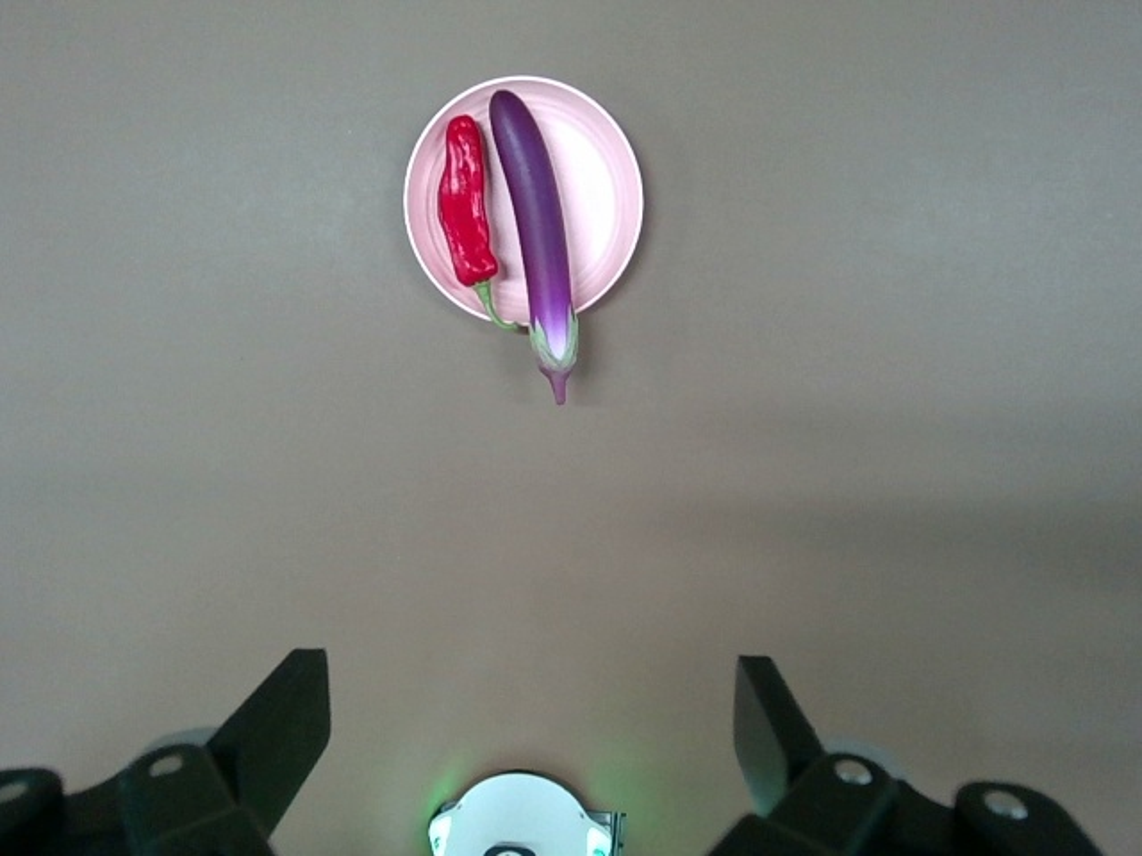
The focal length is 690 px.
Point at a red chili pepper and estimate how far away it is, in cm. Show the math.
Pixel: (461, 182)
Endpoints: (449, 121), (484, 305)
Apparent size = sqrt((484 - 449)^2 + (305 - 121)^2) = 187 px
Physical size: about 14.9 cm
Distance from the camera = focal length * physical size / apparent size = 690 * 14.9 / 187 = 55.0 cm
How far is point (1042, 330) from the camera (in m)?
0.595
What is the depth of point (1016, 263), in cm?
58.4
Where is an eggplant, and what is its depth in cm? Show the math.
Pixel: (521, 147)
Endpoints: (512, 93), (566, 384)
Apparent size = sqrt((566 - 512)^2 + (384 - 93)^2) = 296 px
Physical size: about 23.0 cm
Distance from the camera = focal length * physical size / apparent size = 690 * 23.0 / 296 = 53.6 cm
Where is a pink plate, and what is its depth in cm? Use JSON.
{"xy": [593, 156], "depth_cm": 57.7}
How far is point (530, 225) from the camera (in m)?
0.547
